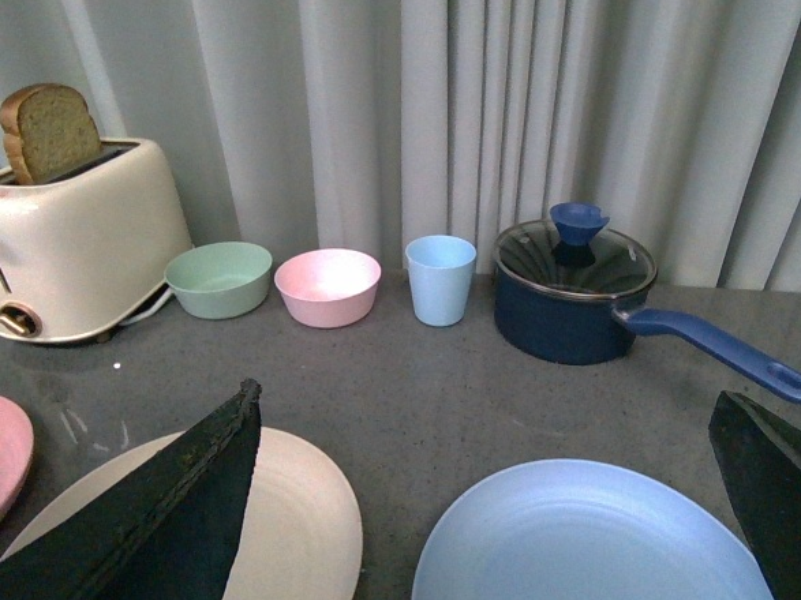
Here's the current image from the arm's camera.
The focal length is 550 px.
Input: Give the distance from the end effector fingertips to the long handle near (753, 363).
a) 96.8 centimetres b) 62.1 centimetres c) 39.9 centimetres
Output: c)
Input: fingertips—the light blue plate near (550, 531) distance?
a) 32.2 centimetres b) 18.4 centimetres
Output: a)
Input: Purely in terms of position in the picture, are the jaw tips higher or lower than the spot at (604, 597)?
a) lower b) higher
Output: b)
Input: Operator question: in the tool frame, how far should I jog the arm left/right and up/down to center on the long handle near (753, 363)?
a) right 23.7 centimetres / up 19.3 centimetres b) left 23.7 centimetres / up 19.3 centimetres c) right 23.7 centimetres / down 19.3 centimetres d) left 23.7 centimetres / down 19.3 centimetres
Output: c)
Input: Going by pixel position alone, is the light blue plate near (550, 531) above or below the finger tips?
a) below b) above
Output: a)
